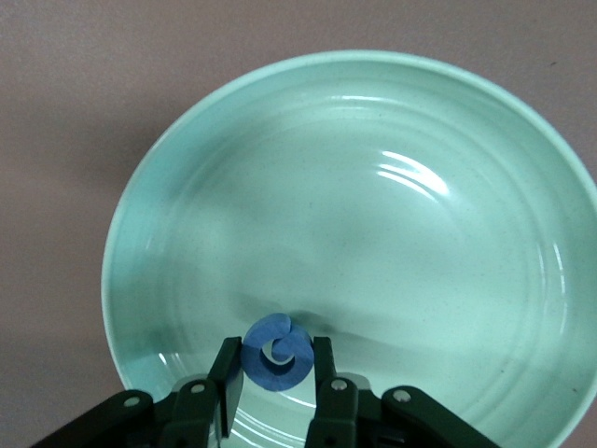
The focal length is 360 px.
> Before I do anything, I need to know how wide the small blue round letter seen at x=277, y=353 is.
A) 1.2 inches
B) 0.6 inches
A)
> Give the 3D distance separating the small blue round letter seen at x=277, y=353 and the pale green plate seen at x=354, y=252.
A) 0.8 inches
B) 2.1 inches
C) 0.5 inches
D) 1.3 inches
B)
